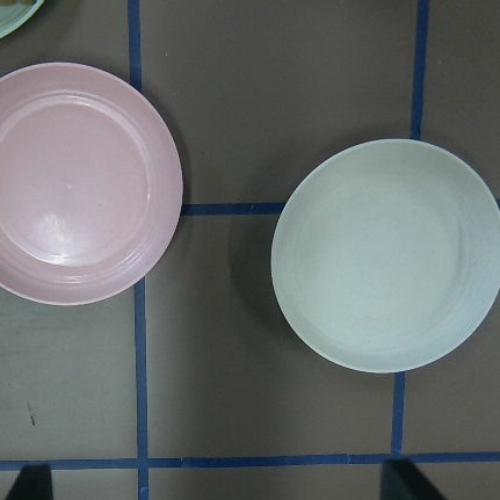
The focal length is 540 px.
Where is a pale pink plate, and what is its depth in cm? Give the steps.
Pixel: (64, 182)
Edges: (62, 63), (62, 304)
Span in the image = 304 - 63 = 241 px
Physical span: about 20.2 cm
Distance = focal length * physical span / span in the image = 540 * 20.2 / 241 = 45.3 cm
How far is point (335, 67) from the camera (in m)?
0.461
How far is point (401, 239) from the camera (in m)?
0.478
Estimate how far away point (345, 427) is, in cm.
51.2
